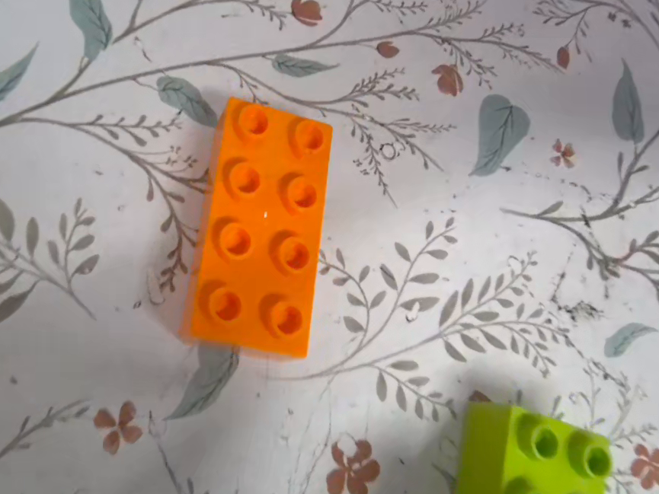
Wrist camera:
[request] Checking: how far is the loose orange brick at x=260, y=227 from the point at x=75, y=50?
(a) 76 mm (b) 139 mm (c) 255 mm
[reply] (a)
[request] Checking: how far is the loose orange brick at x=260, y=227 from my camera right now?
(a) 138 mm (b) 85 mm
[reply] (a)
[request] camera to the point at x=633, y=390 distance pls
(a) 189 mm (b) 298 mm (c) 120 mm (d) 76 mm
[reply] (a)
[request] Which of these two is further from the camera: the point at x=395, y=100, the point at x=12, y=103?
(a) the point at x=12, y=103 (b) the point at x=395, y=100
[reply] (b)
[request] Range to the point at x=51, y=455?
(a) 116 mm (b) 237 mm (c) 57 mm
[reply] (a)
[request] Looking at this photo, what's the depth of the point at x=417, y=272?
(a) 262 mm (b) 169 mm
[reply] (b)
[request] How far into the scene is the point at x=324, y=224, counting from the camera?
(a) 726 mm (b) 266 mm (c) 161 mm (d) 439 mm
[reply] (c)
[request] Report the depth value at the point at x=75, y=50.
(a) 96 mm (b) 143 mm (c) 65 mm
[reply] (b)
